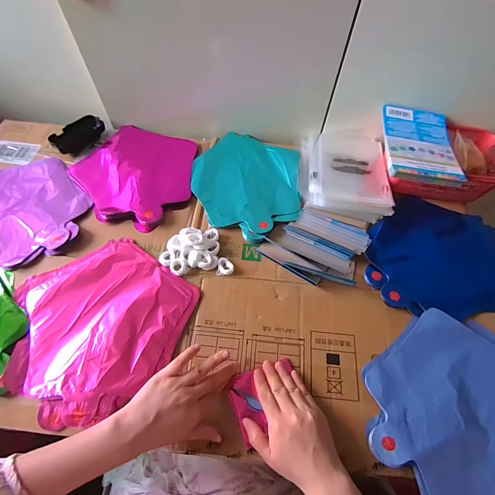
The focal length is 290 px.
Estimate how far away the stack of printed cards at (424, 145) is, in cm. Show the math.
Endpoints: (387, 170), (463, 170)
Real size ≈ 12.9 cm
Size in pixels = 463 − 387 = 76 px
Depth = focal length × real size / size in pixels = 290 × 12.9 / 76 = 49.2 cm
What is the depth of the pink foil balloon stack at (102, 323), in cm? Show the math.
Endpoints: (42, 428), (191, 283)
Real size ≈ 30.4 cm
Size in pixels = √((191 − 42)² + (428 − 283)²) = 208 px
Depth = focal length × real size / size in pixels = 290 × 30.4 / 208 = 42.4 cm
